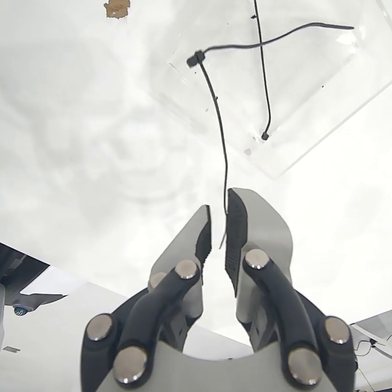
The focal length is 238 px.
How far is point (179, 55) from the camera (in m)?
0.139
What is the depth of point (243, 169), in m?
0.196
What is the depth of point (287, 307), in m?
0.068
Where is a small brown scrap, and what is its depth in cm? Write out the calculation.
Position in the image: (118, 7)
Edges: (104, 3), (129, 7)
Apparent span = sqrt((129 - 104)**2 + (7 - 3)**2) = 25 px
Actual span ~ 1.3 cm
Distance from the camera = focal length * actual span / apparent span = 238 * 1.3 / 25 = 12.4 cm
